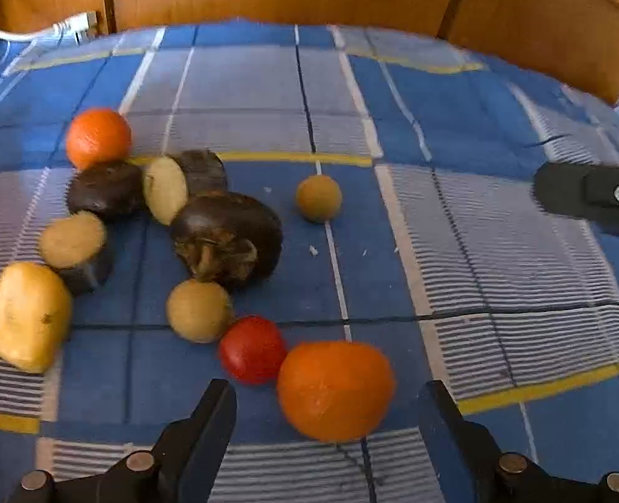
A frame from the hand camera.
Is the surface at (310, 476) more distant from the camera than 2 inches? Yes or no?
yes
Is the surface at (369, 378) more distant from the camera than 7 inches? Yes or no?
no
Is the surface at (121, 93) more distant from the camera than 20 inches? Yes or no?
no
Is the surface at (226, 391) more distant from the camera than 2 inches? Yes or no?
yes
